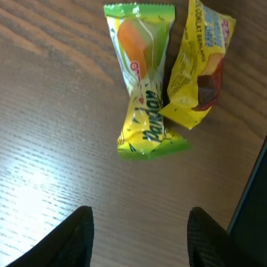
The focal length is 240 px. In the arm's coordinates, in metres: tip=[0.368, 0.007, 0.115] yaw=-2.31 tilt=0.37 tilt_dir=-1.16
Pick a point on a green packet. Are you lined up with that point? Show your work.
Green packet: at (143, 82)
Spot straight below the gripper: (116, 154)
Gap right in the image ~ 0.018 m
Gap up in the image ~ 0.061 m
Image right, in the arm's axes = (cos(yaw), sin(yaw)) = (cos(-2.31), sin(-2.31)) = (-0.674, -0.739)
Image up, in the arm's axes = (-sin(yaw), cos(yaw)) = (0.739, -0.674)
Move = gap right * image right + gap up * image up = 0.018 * (-0.674, -0.739) + 0.061 * (0.739, -0.674) = (0.033, -0.054) m
Goal = tip + move = (0.368, 0.007) + (0.033, -0.054) = (0.401, -0.047) m
Length of the move = sqrt(0.033**2 + (-0.054)**2) = 0.063 m
Lined up (within 0.02 m)? 0.063 >= 0.02, so no
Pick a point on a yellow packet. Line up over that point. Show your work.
Yellow packet: at (200, 63)
Spot straight below the gripper: (116, 154)
Gap right in the image ~ 0.063 m
Gap up in the image ~ 0.076 m
Image right, in the arm's axes = (cos(yaw), sin(yaw)) = (cos(-2.31), sin(-2.31)) = (-0.674, -0.739)
Image up, in the arm's axes = (-sin(yaw), cos(yaw)) = (0.739, -0.674)
Move = gap right * image right + gap up * image up = 0.063 * (-0.674, -0.739) + 0.076 * (0.739, -0.674) = (0.014, -0.098) m
Goal = tip + move = (0.368, 0.007) + (0.014, -0.098) = (0.382, -0.091) m
Length of the move = sqrt(0.014**2 + (-0.098)**2) = 0.099 m
Already lined up (within 0.02 m)? 0.099 >= 0.02, so no
